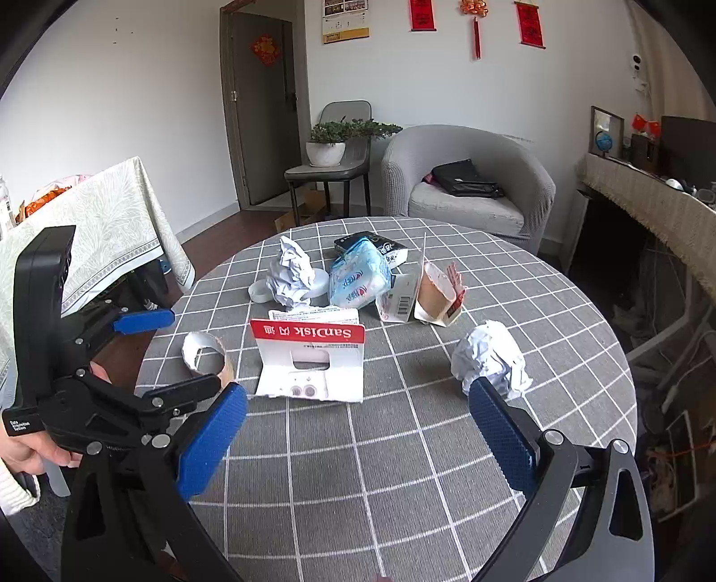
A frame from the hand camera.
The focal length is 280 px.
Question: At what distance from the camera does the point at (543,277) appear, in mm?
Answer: 283 millimetres

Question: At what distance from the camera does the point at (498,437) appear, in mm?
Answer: 80 millimetres

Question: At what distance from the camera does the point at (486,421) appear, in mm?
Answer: 90 millimetres

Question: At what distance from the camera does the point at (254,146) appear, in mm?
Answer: 2146 millimetres

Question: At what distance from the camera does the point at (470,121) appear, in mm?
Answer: 1209 millimetres

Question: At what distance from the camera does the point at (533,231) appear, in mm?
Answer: 910 millimetres

